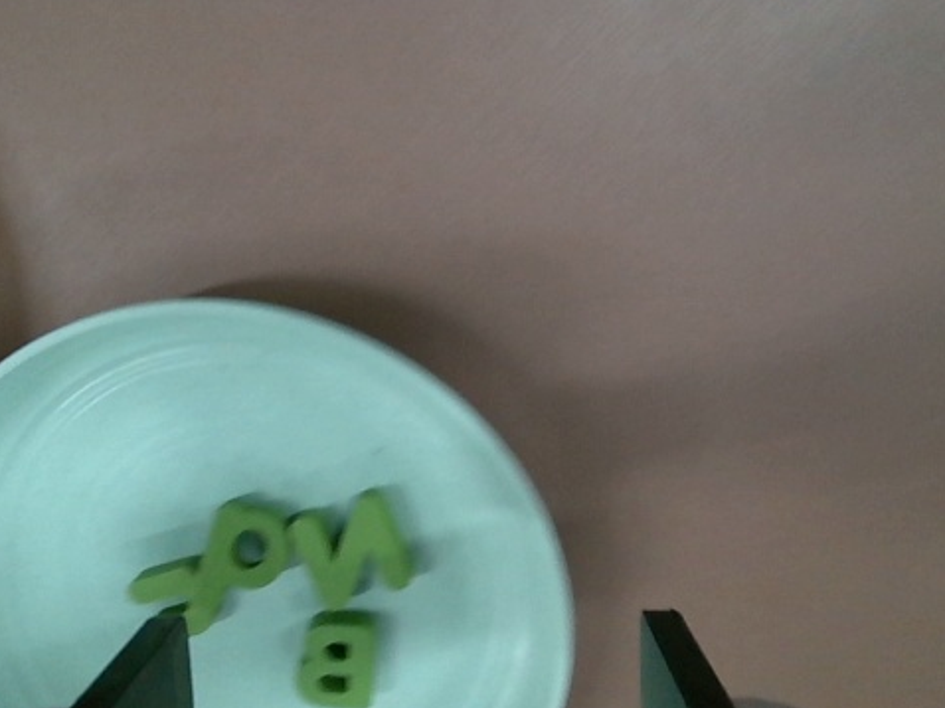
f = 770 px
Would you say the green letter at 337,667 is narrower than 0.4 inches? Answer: no
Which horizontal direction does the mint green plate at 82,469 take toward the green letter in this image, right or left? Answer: right
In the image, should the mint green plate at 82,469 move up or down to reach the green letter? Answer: down
